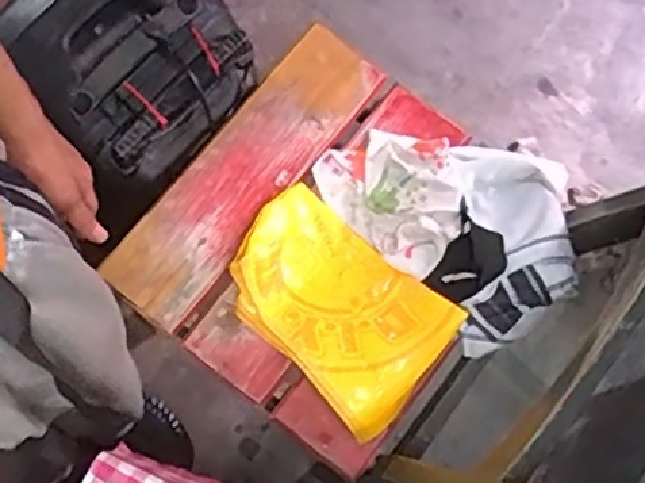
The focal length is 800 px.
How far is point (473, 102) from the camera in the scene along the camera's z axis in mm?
1446

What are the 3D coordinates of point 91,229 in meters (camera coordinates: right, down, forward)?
(-0.186, -0.010, 0.635)

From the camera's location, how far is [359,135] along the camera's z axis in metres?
0.95

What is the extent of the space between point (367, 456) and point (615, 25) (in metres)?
1.00

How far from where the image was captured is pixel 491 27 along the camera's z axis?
1.50 metres

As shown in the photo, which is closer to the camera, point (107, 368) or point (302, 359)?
point (107, 368)

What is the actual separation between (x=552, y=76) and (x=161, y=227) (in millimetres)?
854

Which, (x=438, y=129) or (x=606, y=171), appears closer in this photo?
(x=438, y=129)

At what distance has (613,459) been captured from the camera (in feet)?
3.19

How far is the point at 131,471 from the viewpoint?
57.0cm

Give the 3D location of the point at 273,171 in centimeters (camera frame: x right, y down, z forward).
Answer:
(-5.6, -8.1, 92.1)

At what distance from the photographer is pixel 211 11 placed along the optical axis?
0.95m

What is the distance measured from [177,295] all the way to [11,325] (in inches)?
17.03

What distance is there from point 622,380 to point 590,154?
47.8cm

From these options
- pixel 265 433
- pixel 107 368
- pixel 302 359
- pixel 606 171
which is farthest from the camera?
pixel 606 171

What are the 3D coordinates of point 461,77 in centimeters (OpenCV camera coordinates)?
(24.5, -28.9, 144.6)

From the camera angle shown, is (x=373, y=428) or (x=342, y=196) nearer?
(x=373, y=428)

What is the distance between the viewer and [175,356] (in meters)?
1.25

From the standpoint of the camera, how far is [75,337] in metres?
0.51

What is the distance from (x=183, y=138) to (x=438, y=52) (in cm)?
68.6

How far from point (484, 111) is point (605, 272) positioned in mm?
353

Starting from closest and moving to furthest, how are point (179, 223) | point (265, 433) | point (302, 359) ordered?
point (302, 359) → point (179, 223) → point (265, 433)

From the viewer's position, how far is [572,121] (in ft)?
4.63
